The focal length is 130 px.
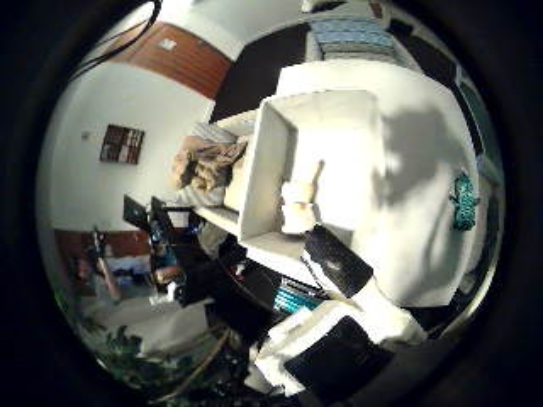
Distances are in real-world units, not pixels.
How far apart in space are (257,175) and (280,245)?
15.8cm

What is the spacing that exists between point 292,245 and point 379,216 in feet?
0.75

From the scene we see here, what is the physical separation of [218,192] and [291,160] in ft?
2.60

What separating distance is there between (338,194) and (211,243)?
1.27 meters

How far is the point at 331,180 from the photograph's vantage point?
1.022ft

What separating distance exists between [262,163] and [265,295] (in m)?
1.58

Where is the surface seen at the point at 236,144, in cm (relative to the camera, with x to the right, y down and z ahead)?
(-24.0, -40.8, 88.8)

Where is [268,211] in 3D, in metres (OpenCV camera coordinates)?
(-0.001, 0.030, 0.339)

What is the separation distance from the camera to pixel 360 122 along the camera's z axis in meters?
0.24

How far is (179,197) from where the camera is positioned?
0.82 metres

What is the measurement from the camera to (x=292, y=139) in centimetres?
37.0

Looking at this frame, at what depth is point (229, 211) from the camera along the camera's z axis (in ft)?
3.31

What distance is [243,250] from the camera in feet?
3.33

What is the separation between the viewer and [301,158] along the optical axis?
356 mm

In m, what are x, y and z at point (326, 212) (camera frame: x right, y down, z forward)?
(0.150, 0.034, 0.316)

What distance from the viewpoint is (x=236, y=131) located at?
0.94 metres

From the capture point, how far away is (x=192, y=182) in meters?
0.81

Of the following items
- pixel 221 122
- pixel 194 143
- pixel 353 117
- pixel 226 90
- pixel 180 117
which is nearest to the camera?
pixel 353 117

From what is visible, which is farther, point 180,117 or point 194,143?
point 180,117

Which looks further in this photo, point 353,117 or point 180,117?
point 180,117

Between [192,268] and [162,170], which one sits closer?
[192,268]

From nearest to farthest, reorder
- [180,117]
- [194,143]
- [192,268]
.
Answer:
[192,268]
[194,143]
[180,117]

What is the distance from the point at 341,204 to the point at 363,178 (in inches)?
3.40
